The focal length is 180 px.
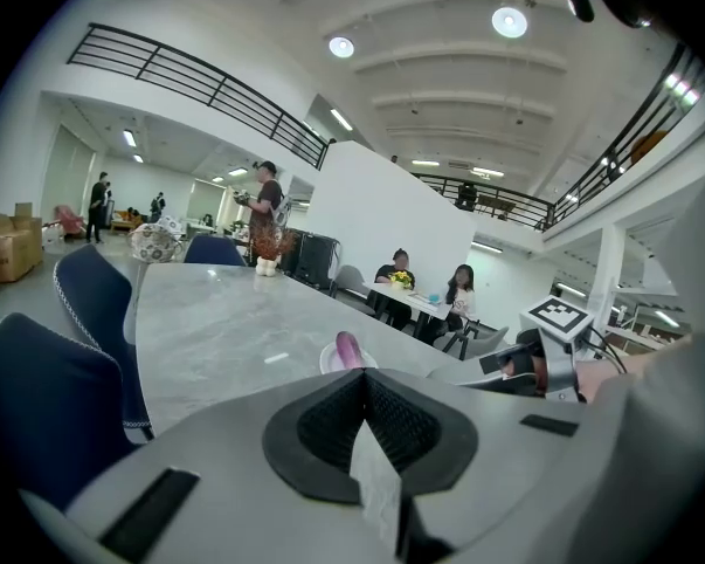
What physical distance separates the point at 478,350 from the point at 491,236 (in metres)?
3.466

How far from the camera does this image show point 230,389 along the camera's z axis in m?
0.211

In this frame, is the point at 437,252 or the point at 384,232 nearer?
the point at 437,252

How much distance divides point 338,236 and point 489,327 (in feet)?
16.064

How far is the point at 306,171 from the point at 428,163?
5143 millimetres

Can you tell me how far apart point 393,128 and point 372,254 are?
5.618 m

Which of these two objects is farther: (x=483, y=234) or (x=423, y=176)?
(x=423, y=176)

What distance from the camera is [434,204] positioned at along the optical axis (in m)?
2.747

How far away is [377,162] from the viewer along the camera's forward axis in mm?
3305

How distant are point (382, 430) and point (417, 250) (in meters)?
3.105

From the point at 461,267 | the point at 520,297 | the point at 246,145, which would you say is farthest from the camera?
the point at 520,297

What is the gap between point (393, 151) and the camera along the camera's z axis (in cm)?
628.1

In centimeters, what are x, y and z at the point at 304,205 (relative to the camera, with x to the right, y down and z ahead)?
(-188.3, -298.9, 649.5)

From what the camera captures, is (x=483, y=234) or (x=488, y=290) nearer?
(x=483, y=234)

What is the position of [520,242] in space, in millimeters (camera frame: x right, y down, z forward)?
(3715, -883, 2935)

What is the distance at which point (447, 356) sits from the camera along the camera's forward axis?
20.47 inches

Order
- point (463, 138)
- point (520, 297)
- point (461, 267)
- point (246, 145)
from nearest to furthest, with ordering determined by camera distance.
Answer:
point (461, 267), point (246, 145), point (520, 297), point (463, 138)

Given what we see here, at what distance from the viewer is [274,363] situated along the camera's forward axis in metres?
0.301

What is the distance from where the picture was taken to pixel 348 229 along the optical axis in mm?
3614

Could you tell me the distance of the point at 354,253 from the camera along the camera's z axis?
3532 millimetres

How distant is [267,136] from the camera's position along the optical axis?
288.0cm

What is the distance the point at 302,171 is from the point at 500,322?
22.187ft

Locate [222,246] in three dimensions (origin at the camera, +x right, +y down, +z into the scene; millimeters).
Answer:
(-846, -232, 1005)
